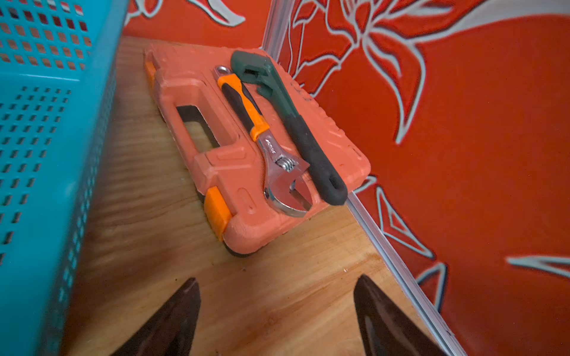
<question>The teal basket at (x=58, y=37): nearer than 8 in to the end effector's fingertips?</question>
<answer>Nope</answer>
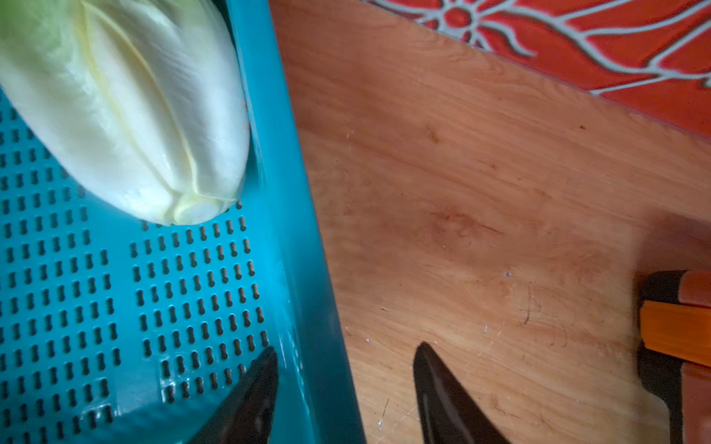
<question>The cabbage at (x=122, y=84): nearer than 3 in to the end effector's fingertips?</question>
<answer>Nope</answer>
